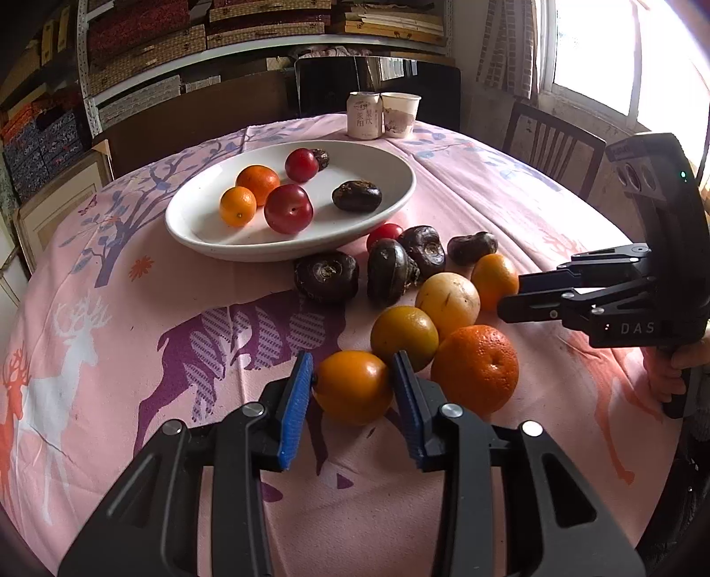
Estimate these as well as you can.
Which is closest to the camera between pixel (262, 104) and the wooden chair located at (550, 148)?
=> wooden chair located at (550, 148)
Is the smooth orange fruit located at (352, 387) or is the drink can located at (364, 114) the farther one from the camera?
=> drink can
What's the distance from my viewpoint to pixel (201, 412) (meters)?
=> 0.128
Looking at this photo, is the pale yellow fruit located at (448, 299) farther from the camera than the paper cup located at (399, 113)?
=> no
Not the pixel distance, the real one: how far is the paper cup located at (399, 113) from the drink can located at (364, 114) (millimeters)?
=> 64
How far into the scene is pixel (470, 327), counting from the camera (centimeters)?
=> 12.5
